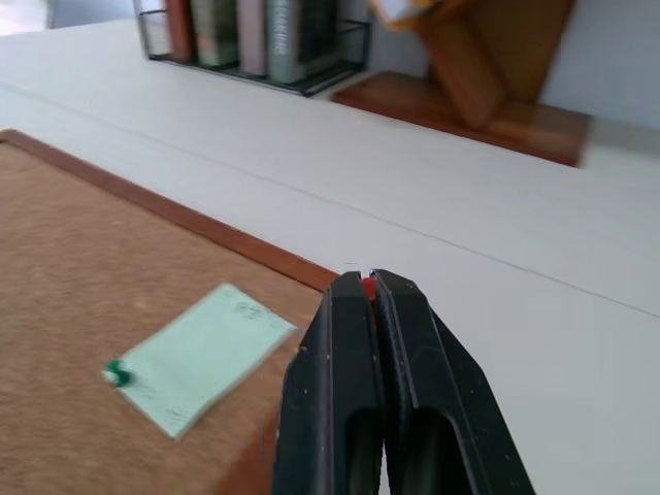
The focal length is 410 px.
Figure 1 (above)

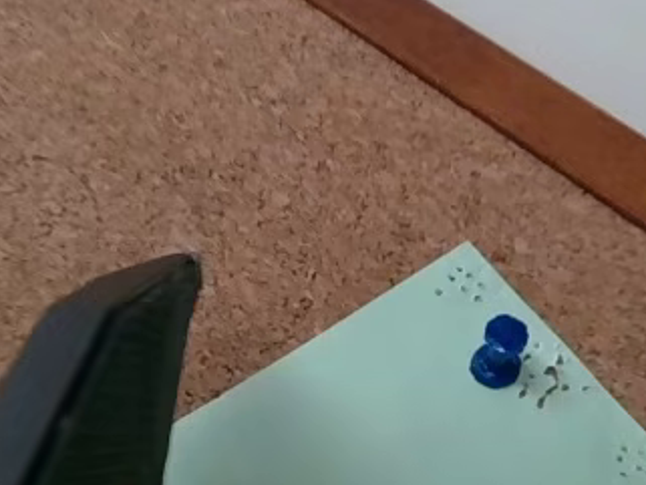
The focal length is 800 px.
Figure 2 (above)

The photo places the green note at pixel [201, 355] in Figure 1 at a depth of 19.0cm.
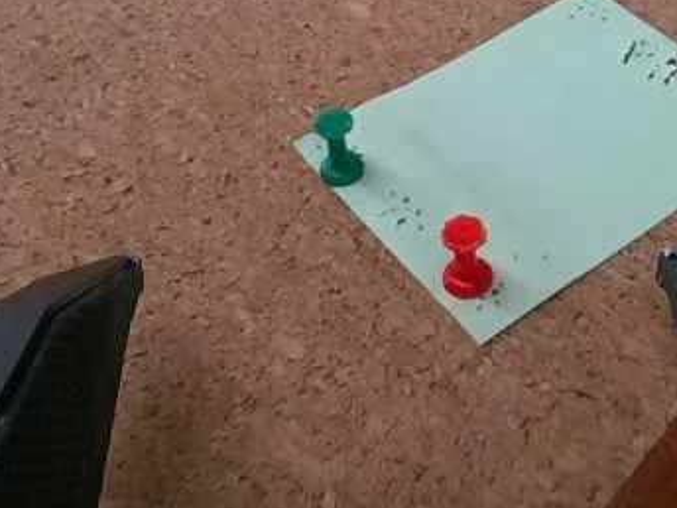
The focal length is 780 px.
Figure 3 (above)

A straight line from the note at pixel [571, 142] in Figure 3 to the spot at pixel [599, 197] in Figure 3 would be 1.3cm long.
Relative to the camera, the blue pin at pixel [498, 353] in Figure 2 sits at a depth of 11.7cm.
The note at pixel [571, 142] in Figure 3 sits 13.6cm from the camera.
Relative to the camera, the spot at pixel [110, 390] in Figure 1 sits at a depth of 17.2cm.
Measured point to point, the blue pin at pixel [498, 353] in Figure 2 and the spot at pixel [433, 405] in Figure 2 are 1.2cm apart.
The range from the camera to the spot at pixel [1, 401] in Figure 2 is 6.8cm.
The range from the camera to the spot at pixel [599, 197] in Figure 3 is 12.8cm.
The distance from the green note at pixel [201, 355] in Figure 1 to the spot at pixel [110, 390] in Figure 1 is 4.0cm.
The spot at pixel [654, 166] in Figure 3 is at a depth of 13.2cm.
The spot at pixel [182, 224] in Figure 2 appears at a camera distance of 13.9cm.
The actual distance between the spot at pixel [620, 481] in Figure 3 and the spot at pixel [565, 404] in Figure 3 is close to 1.2cm.
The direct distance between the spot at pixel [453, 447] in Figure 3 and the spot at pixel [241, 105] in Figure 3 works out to 7.4cm.
